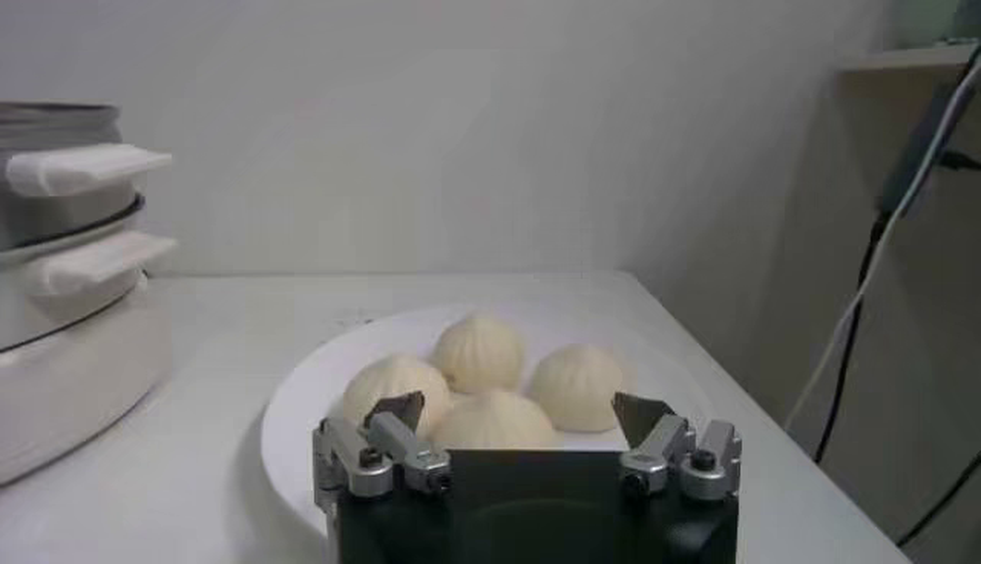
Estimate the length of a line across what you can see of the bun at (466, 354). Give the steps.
Actual size ≈ 7.7 cm
Opposite edges: (433, 354), (524, 354)
Size in the image = 524 - 433 = 91 px
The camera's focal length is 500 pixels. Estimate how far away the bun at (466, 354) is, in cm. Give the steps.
Distance from the camera = focal length * actual size / size in the image = 500 * 7.7 / 91 = 42.3 cm
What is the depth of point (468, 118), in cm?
62.8
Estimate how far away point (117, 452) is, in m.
0.349
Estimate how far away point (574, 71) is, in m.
0.621
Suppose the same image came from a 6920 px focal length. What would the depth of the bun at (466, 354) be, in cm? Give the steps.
Distance from the camera = focal length * actual size / size in the image = 6920 * 7.7 / 91 = 585.5 cm
